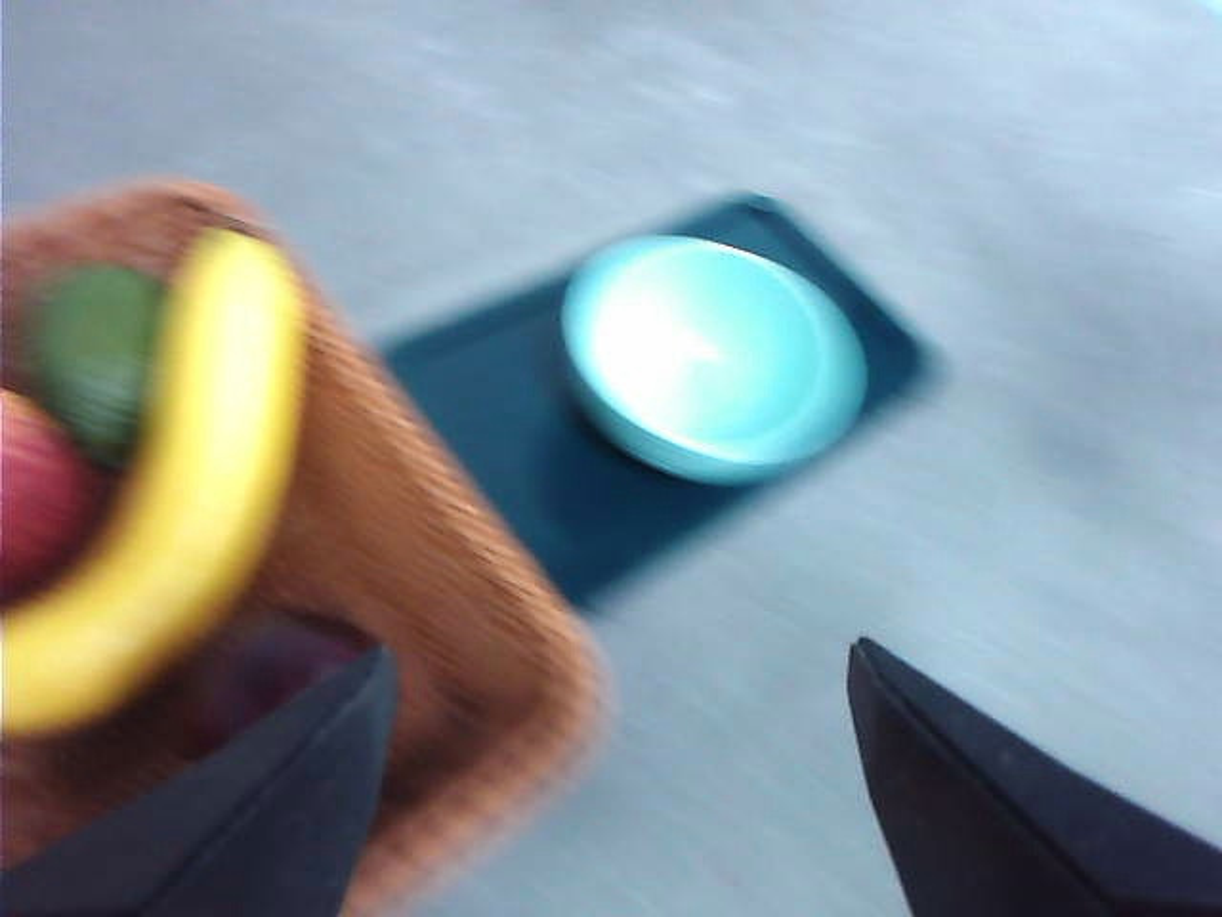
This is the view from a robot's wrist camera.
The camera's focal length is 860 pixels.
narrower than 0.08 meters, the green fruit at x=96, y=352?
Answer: Yes.
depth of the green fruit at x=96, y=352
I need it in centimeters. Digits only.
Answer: 30.9
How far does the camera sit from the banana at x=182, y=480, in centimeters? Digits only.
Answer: 29.5
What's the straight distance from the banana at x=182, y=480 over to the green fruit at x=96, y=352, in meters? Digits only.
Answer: 0.060
